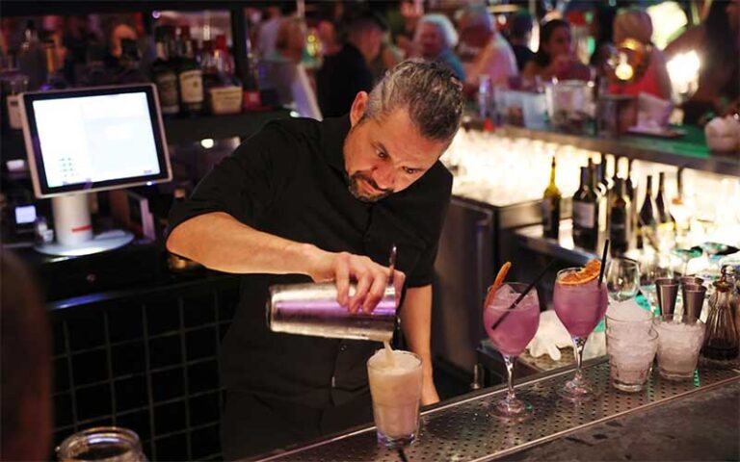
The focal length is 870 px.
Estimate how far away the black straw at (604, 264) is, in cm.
179.8
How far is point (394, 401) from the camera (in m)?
1.52
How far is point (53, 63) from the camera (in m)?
3.92
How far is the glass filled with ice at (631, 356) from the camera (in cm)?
175.7
